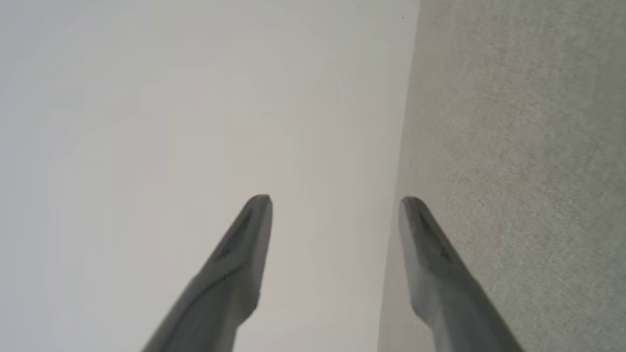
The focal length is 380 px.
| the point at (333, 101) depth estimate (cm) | 65.3 |
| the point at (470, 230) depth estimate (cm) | 22.2 |
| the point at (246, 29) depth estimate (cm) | 58.6 |
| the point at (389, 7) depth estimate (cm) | 57.4 |
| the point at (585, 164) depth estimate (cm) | 13.3 |
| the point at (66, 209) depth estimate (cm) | 70.4 |
